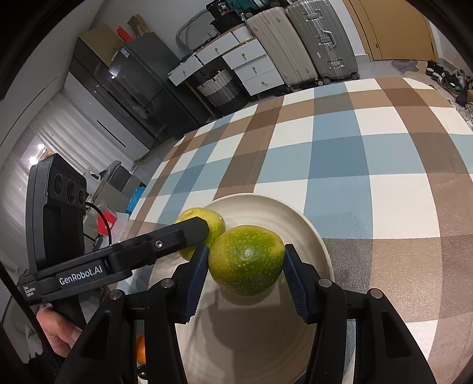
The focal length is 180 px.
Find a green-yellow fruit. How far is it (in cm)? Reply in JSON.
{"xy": [247, 258], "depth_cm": 10.1}
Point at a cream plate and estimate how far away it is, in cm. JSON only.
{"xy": [248, 340], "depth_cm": 11.9}
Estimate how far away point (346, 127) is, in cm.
19.4
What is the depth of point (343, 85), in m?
0.251
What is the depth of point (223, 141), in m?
0.344
